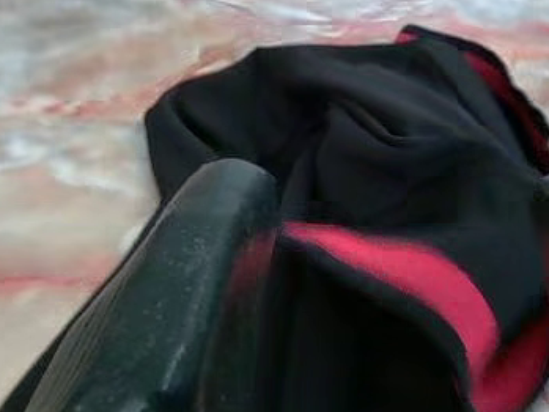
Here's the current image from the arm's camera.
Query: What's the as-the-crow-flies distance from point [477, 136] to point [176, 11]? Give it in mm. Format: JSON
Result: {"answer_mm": 401}
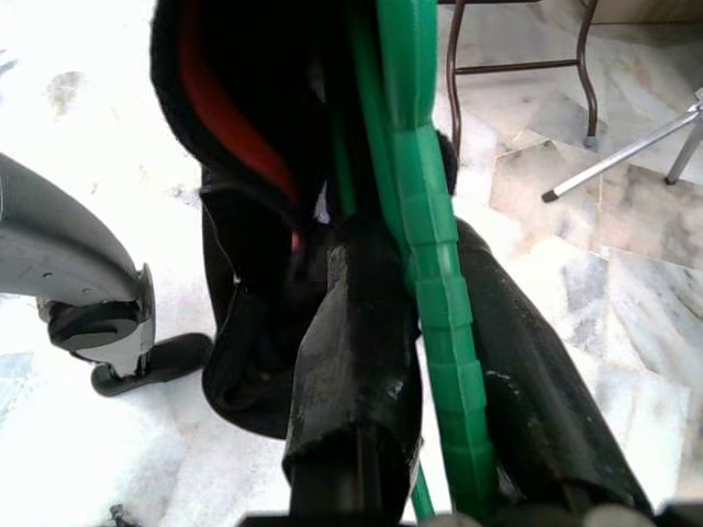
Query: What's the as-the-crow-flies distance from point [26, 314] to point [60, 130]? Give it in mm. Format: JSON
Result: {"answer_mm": 408}
